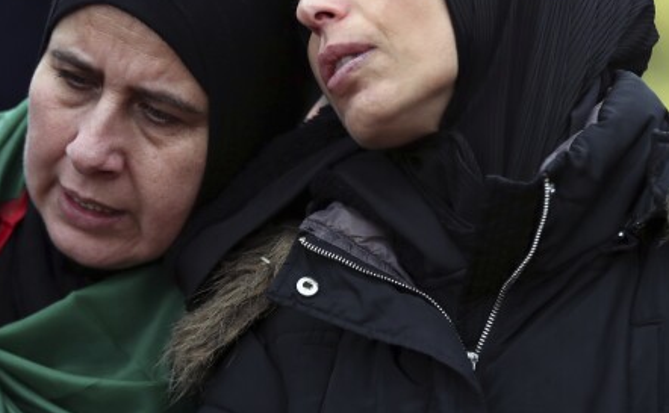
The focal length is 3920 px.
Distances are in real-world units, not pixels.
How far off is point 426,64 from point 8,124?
51.2 inches

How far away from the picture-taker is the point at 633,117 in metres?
5.40

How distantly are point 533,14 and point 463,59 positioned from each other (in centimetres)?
13

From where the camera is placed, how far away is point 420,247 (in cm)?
546

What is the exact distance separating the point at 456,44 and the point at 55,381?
0.97 meters

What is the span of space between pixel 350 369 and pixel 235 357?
0.37m

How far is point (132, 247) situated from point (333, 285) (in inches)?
30.0

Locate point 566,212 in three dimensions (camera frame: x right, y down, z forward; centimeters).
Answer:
(31, 1, 531)

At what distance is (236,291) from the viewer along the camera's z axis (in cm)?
581

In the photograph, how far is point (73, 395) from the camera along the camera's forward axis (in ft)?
19.8

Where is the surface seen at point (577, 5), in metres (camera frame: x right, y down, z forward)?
(0.35, -0.29, 5.60)

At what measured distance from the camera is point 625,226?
5368 mm

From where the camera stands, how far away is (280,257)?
582 cm

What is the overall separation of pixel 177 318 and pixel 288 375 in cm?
58

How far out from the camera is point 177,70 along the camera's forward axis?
19.8 feet

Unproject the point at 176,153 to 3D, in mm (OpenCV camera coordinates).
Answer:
(-246, -82, 6086)

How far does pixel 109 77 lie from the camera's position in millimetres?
5977

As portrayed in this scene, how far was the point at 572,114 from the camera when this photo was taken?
558cm
